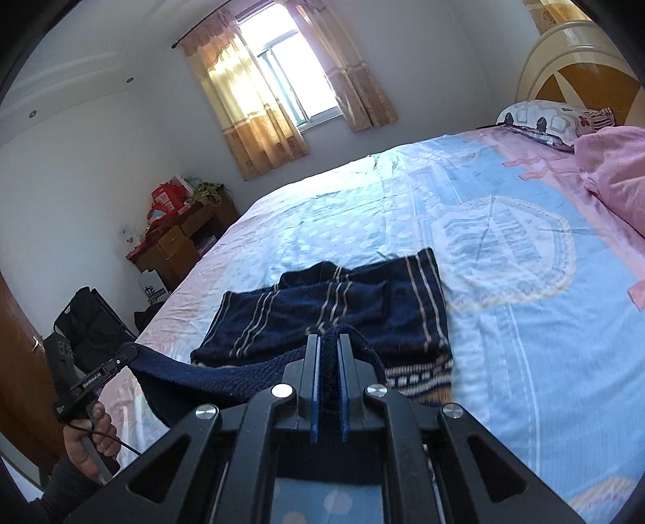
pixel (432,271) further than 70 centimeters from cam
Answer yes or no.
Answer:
No.
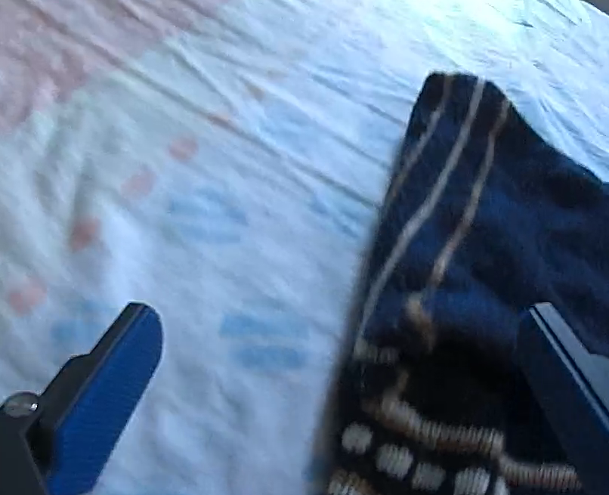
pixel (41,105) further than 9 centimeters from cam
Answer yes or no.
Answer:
Yes.
